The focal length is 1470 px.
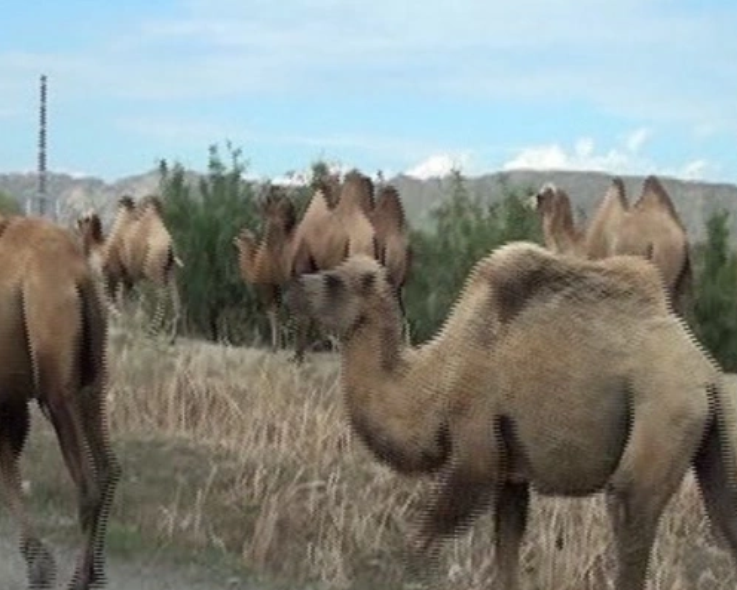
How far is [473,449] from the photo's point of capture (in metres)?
5.82

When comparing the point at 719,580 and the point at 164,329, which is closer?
the point at 719,580

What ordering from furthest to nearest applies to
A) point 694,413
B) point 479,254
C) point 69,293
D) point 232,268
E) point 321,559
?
point 232,268, point 479,254, point 321,559, point 69,293, point 694,413

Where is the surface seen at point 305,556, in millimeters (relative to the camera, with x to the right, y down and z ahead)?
(-402, 1667, 9334)

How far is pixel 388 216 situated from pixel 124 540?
7.86m

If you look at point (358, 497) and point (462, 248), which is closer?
point (358, 497)

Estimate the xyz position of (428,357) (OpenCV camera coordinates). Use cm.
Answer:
(24, 25, 598)

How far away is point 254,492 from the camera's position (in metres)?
10.6

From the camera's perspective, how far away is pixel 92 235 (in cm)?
2245

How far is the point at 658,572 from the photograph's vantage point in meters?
8.21

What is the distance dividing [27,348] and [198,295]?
13.9 m

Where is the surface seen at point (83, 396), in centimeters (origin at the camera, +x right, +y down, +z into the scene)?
(-151, 54, 776)

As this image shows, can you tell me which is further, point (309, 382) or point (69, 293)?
point (309, 382)

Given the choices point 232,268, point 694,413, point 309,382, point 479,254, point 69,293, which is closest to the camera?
point 694,413

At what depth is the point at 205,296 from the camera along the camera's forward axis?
21.5m

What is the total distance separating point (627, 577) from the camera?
19.1 feet

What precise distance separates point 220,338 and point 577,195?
191 ft

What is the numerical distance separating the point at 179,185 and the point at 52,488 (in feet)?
41.0

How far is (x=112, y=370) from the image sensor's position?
14.5 m

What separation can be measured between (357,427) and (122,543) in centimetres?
387

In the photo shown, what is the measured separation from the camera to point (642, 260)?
6.05 metres

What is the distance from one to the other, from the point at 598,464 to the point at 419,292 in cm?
1305

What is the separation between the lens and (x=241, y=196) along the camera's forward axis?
22.4 m
